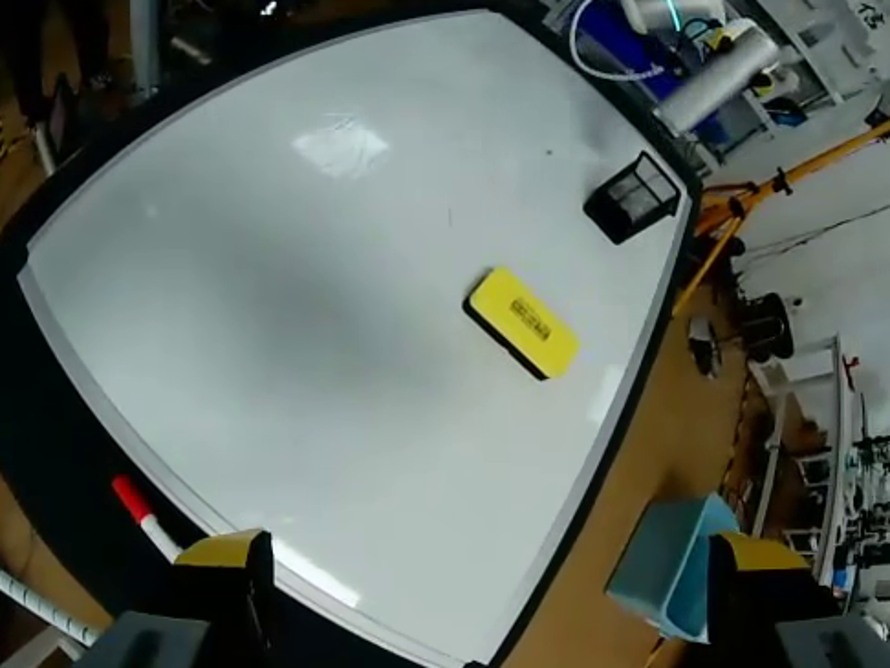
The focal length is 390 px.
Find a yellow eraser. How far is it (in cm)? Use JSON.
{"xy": [500, 304], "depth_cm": 33.5}
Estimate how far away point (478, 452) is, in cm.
32.2
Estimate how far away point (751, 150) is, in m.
1.643
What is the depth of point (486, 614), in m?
0.291
